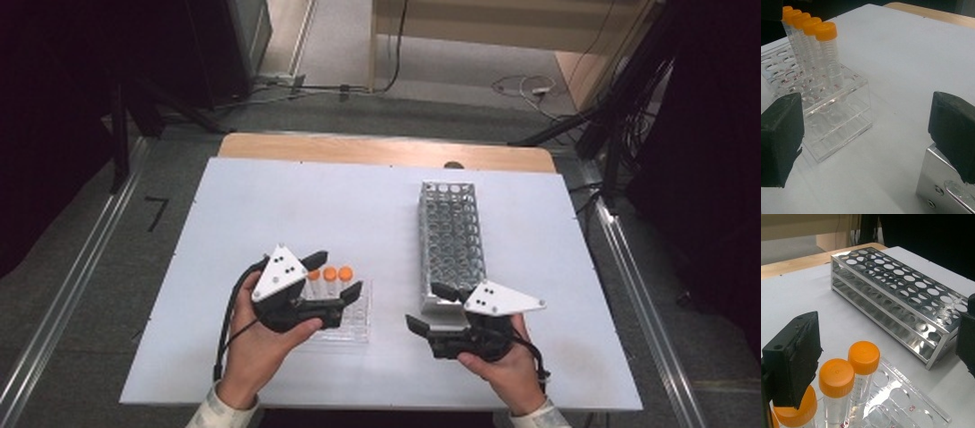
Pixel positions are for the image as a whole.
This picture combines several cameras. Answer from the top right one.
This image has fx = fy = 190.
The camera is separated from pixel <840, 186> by 7.5 in.
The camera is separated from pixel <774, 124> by 2.8 in.
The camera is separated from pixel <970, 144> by 2.7 in.
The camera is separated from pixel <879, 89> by 11.6 in.
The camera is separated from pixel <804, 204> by 7.1 in.
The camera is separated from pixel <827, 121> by 8.8 in.
